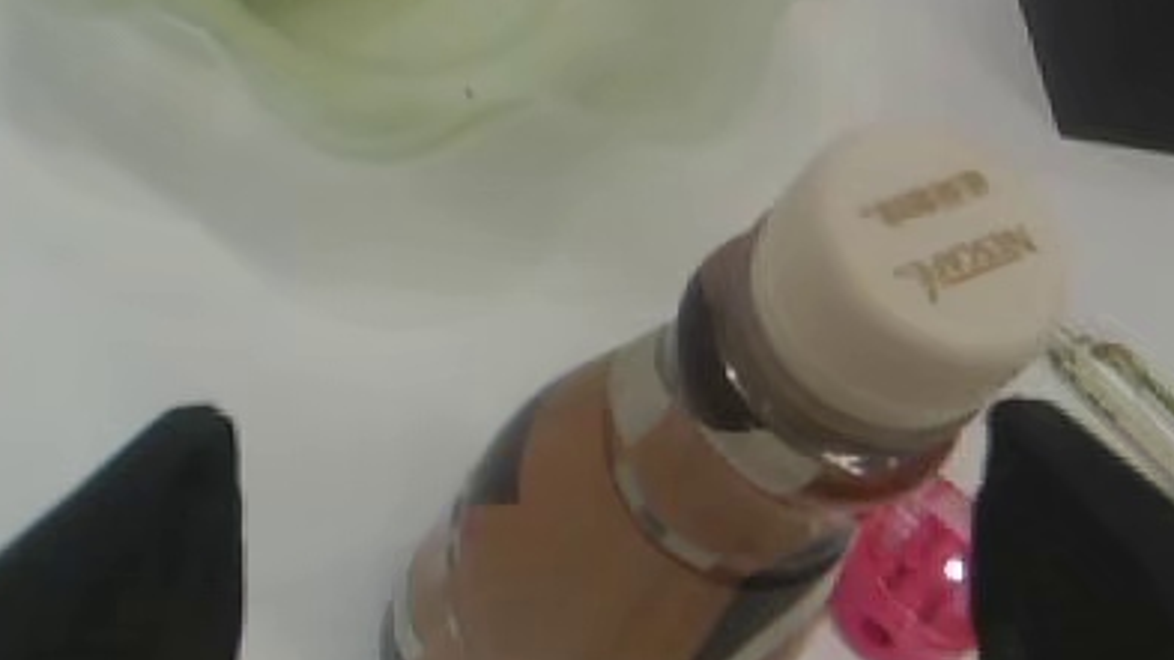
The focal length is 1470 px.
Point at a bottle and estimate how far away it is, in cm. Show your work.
Location: (625, 574)
Edges: (578, 368), (835, 573)
Size in the image = sqrt((835 - 578)**2 + (573 - 368)**2) = 329 px
True size ~ 4.4 cm
Distance from the camera = focal length * true size / size in the image = 1470 * 4.4 / 329 = 19.7 cm
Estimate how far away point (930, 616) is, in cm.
30.0
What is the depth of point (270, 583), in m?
0.278
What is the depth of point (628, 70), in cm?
36.5
